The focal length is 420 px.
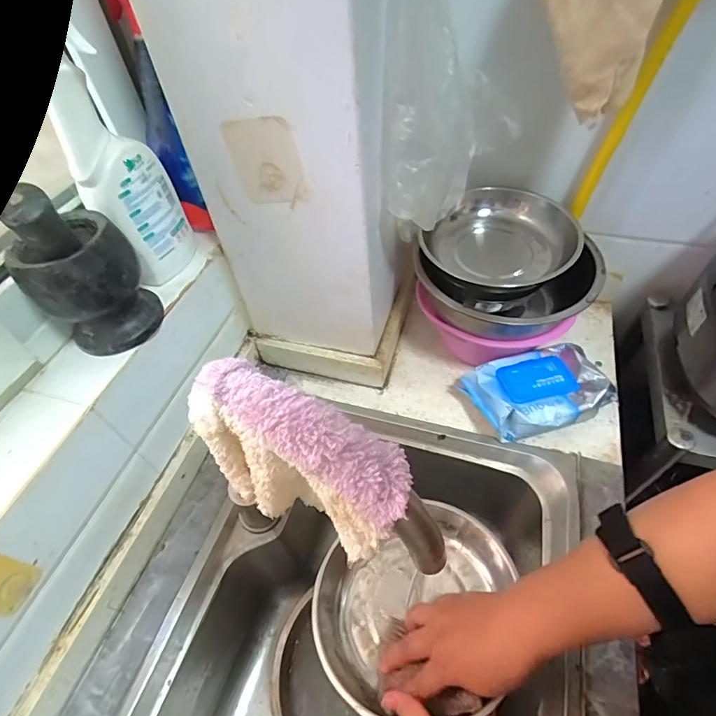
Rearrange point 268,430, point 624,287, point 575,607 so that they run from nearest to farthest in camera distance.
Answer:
1. point 268,430
2. point 575,607
3. point 624,287

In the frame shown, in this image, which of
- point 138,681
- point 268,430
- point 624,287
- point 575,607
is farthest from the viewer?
point 624,287

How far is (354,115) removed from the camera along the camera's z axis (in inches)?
14.70

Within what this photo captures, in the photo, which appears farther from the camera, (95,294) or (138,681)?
(138,681)

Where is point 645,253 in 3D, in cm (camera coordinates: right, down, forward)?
(45.7, -16.5, 67.9)

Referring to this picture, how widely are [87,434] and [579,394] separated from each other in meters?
0.578

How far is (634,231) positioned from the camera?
684 mm

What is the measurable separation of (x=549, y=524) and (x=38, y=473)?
1.796ft

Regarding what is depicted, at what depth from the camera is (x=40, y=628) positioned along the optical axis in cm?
40.3

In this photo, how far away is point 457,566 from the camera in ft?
1.528

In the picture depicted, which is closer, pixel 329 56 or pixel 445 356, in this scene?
pixel 329 56

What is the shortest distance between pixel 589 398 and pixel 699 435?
0.468 feet

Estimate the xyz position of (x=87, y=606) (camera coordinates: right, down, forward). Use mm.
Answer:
(-283, 260, 435)

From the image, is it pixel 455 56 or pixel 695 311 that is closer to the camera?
pixel 455 56

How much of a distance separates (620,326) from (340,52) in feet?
2.178

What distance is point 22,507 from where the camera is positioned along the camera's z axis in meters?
0.360

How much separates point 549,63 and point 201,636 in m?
0.732

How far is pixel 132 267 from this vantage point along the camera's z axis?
0.416 m

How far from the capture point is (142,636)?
45.5 cm

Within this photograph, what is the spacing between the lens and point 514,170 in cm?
63.9

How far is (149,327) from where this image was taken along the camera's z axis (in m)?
0.454

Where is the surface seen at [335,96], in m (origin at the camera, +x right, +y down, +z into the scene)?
(-0.019, -0.222, 0.365)

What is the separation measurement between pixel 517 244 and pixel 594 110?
0.192 m
